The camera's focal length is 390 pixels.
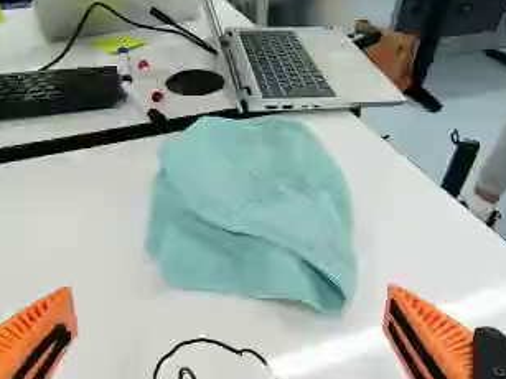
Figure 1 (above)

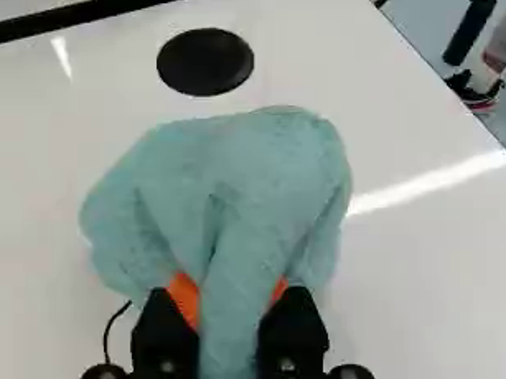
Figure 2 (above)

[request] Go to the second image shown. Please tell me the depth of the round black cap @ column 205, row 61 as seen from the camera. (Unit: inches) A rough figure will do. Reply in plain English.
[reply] 14 in or so.
